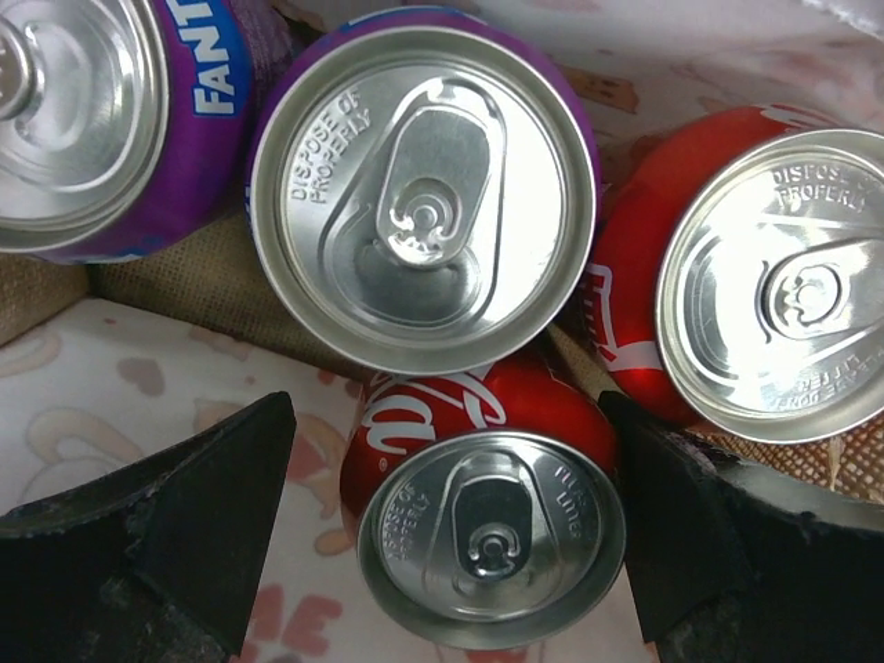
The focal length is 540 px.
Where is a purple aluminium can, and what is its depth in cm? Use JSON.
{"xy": [424, 178], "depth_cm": 8.3}
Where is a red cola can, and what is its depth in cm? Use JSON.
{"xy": [479, 497], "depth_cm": 9.8}
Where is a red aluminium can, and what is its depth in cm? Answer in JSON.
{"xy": [673, 173], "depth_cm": 9.2}
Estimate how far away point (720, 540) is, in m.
0.08
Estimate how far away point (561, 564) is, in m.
0.10
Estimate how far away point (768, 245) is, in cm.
8.8
